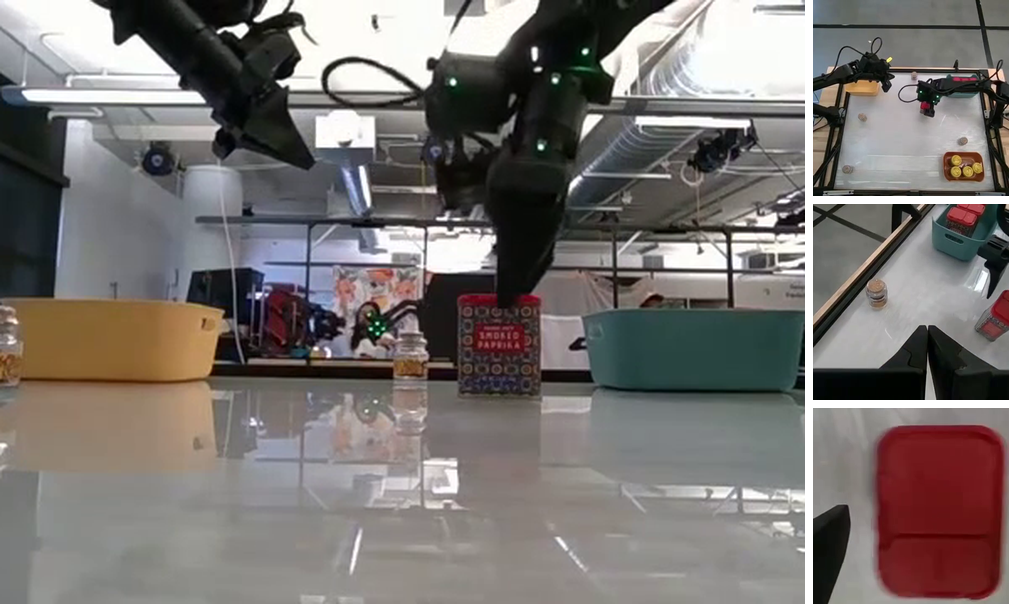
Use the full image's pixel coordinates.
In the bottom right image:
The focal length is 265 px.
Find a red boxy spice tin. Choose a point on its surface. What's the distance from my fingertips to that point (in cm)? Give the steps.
Where the fingertips would meet: at (940, 515), depth ≈ 10.9 cm
Red boxy spice tin: at (941, 510), depth ≈ 10.5 cm
Forward = object depth - fingertip depth = 10.5 - 10.9 = -0.4 cm
Right of the fingertips ≈ 0.0 cm
Down from the fingertips ≈ -0.3 cm
Straight-line distance = √(forward² + right² + down²) = √((-0.4)² + 0.0² + (-0.3)²) = 0.5 cm
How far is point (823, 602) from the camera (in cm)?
8.3
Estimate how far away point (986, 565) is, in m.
0.11
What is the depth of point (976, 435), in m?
0.10
